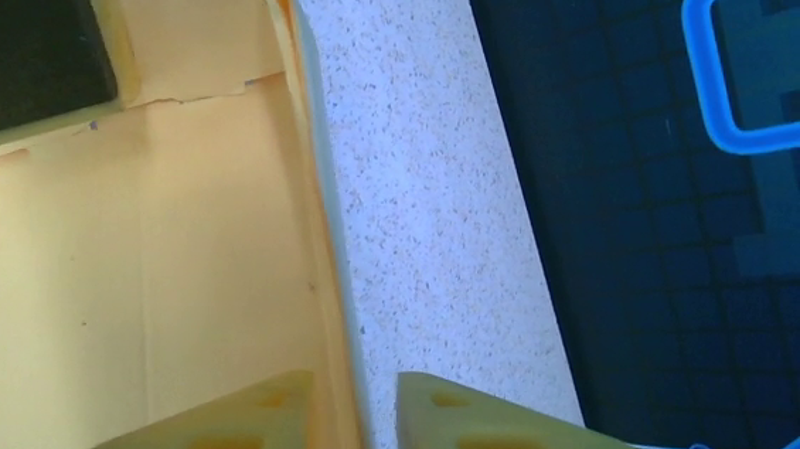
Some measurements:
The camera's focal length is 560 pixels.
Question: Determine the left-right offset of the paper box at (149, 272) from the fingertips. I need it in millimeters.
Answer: left 50 millimeters

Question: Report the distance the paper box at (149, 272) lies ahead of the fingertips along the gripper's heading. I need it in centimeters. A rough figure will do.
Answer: 4 centimeters

